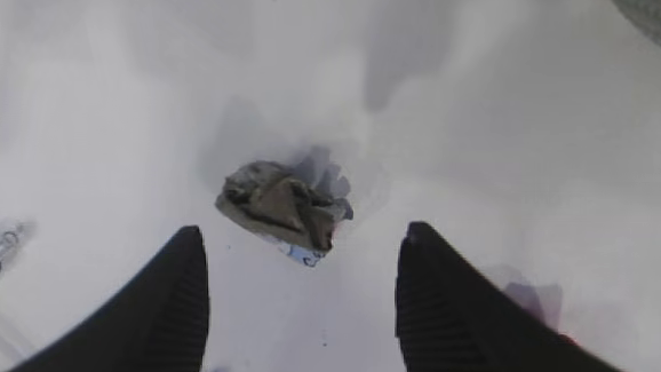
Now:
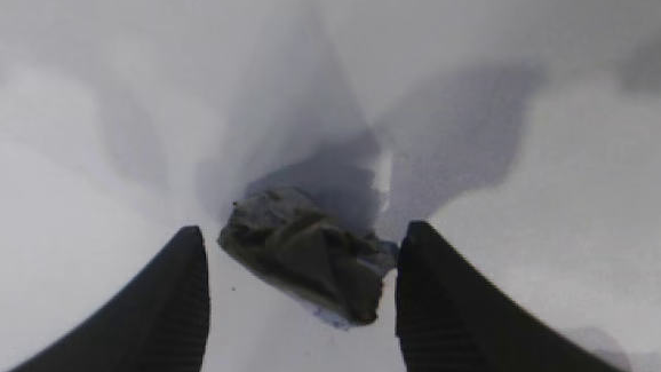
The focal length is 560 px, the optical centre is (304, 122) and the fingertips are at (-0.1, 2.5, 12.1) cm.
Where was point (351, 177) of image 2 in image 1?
[314, 154]
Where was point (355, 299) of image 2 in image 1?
[315, 233]
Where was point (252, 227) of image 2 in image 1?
[240, 191]
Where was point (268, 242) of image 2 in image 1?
[251, 198]
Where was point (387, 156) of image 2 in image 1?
[339, 136]
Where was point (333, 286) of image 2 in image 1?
[299, 223]
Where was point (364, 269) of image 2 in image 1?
[321, 212]
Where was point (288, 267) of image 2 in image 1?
[267, 215]
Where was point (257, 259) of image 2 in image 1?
[245, 212]
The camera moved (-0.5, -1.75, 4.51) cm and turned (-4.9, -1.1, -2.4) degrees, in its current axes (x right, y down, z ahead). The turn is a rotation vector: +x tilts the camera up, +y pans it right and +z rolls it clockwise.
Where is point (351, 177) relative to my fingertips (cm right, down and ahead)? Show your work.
In image 1: (314, 154)
Lens distortion: small
Corrected for the turn = (314, 154) rotated by (4.9, 1.1, 2.4) degrees = (324, 107)
Parallax in y = 107 - 177 = -70 px
Pixels from centre = 107 - 122 = -15 px
Depth = (focal length × move down - pixels from centre × move ahead) / parallax = (560 × (-1.75) - (-15) × 4.51) / (-70) = (-980 - (-67.65)) / (-70) = -912.35 / (-70) = 13.0 cm
Right of the camera = (x - centre x) × depth / focal length = (351 - 304) × 13.0 / 560 = 1.1 cm
Down from the camera = (y - centre y) × depth / focal length = (177 - 122) × 13.0 / 560 = 1.3 cm
From the fingertips = (right, down, depth) - fingertips = (1.1, 1.3, 13.0) - (-0.1, 2.5, 12.1) = (1.2, -1.2, 0.9) cm
Between the fingers? maybe
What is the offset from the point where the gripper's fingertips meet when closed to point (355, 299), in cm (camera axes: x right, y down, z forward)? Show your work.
In image 1: (315, 233)
Lens distortion: small
Corrected for the turn = (315, 233) rotated by (4.9, 1.1, 2.4) degrees = (322, 185)
Parallax in y = 185 - 299 = -114 px
Pixels from centre = 185 - 122 = 63 px
Depth = (focal length × move down - pixels from centre × move ahead) / parallax = (560 × (-1.75) - 63 × 4.51) / (-114) = (-980 - 284.13) / (-114) = -1264.13 / (-114) = 11.1 cm
Right of the camera = (x - centre x) × depth / focal length = (355 - 304) × 11.1 / 560 = 1.0 cm
Down from the camera = (y - centre y) × depth / focal length = (299 - 122) × 11.1 / 560 = 3.5 cm
From the fingertips = (right, down, depth) - fingertips = (1.0, 3.5, 11.1) - (-0.1, 2.5, 12.1) = (1.1, 1.0, -1.0) cm
Between the fingers? yes
